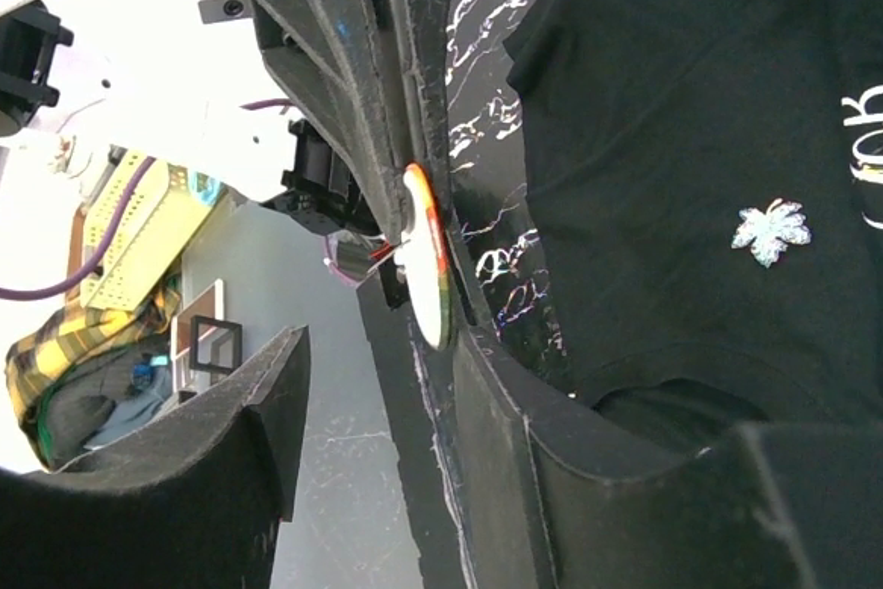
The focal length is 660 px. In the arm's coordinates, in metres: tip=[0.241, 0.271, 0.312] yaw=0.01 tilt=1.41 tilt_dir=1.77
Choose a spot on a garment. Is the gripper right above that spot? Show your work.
Garment: at (703, 62)
Where the gripper would land: (830, 449)
Error right in the picture ≈ -0.007 m
Error up in the picture ≈ 0.248 m
Picture right, in the arm's axes = (cos(yaw), sin(yaw)) = (cos(0.01), sin(0.01)) = (1.000, 0.010)
Picture up, in the arm's axes = (-sin(yaw), cos(yaw)) = (-0.010, 1.000)
Move = error right * picture right + error up * picture up = -0.007 * (1.000, 0.010) + 0.248 * (-0.010, 1.000) = (-0.009, 0.248) m
Target = tip + move = (0.241, 0.271) + (-0.009, 0.248) = (0.232, 0.519) m
Length of the move = sqrt((-0.009)^2 + 0.248^2) = 0.248 m
Lined up (within 0.02 m)? 0.248 >= 0.02, so no
